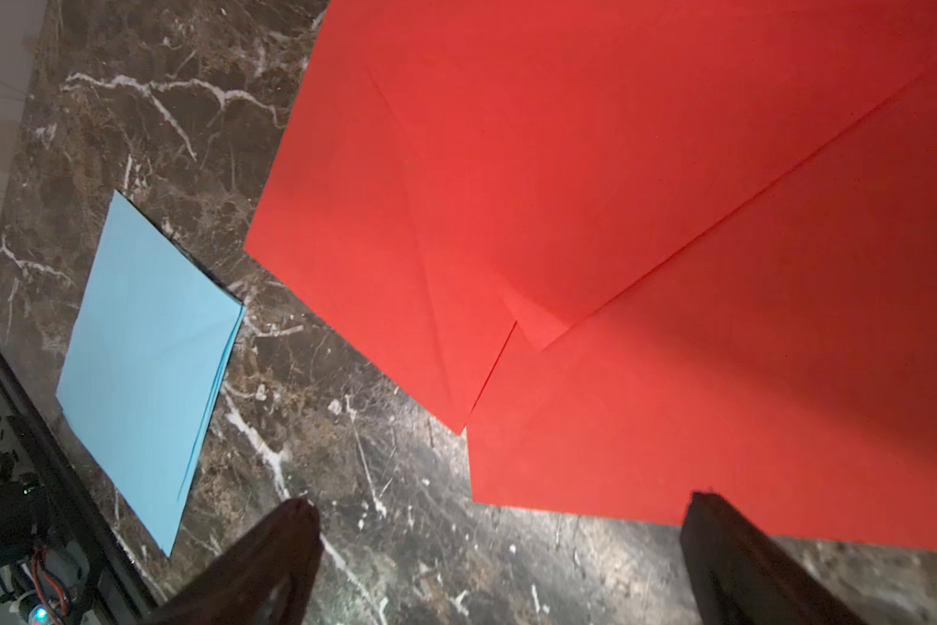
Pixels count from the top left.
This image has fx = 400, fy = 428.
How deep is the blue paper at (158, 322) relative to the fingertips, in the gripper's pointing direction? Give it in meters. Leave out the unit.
0.194
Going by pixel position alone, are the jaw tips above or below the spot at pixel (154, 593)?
above
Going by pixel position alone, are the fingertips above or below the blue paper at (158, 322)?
below
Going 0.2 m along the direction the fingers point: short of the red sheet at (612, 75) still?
no
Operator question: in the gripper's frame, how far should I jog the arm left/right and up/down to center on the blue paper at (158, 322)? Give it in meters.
left: 0.259, then down: 0.069
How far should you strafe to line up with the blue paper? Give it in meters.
left: 0.259
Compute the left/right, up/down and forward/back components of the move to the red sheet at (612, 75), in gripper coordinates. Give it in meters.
right: 0.046, then up: 0.087, then forward: 0.128
